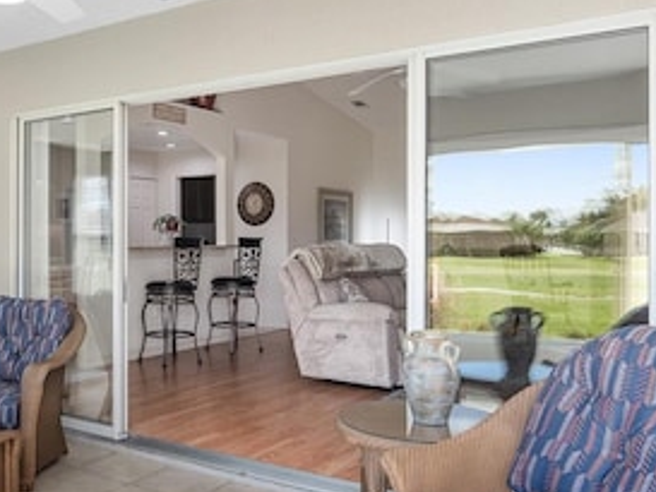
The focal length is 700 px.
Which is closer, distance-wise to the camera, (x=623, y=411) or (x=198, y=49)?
(x=623, y=411)

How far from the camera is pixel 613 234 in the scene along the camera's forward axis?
3.08 m

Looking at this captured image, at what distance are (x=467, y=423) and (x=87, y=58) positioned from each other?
3202 millimetres

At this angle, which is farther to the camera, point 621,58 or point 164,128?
point 164,128

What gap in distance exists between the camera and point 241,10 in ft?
12.7

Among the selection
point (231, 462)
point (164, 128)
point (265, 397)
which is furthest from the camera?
point (164, 128)

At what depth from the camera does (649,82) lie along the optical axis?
297 centimetres

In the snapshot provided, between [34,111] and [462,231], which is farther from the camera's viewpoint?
[34,111]

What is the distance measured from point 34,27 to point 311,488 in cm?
327

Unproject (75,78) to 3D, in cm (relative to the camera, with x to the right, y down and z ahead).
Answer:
(-171, -114, 446)

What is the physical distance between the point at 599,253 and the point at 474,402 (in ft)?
2.79

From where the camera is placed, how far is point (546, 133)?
10.5 ft

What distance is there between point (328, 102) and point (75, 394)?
6858 mm

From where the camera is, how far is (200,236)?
8.87 m

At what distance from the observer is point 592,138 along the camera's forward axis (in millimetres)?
3117

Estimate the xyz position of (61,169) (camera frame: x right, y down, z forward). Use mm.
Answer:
(-1899, -546, 4680)

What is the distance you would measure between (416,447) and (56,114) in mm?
3538

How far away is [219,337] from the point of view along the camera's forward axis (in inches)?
329

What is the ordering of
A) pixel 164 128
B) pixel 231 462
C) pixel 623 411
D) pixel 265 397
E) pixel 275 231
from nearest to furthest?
pixel 623 411 → pixel 231 462 → pixel 265 397 → pixel 164 128 → pixel 275 231

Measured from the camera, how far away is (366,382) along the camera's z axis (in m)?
5.94

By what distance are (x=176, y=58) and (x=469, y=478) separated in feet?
9.47

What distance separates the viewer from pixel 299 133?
9730 millimetres

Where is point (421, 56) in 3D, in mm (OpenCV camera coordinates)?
(404, -890, 3391)
